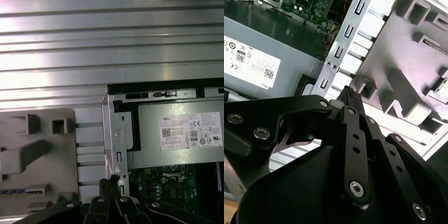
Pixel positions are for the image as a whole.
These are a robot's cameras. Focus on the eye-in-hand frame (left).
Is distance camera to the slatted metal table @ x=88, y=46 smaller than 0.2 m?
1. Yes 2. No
2
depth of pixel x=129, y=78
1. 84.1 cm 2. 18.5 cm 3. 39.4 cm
3
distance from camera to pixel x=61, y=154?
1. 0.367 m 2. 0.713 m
1
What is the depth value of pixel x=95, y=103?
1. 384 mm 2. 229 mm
1
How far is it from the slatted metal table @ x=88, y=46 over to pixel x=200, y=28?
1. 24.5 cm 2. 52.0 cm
1
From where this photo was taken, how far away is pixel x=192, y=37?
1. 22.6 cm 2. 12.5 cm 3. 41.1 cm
3
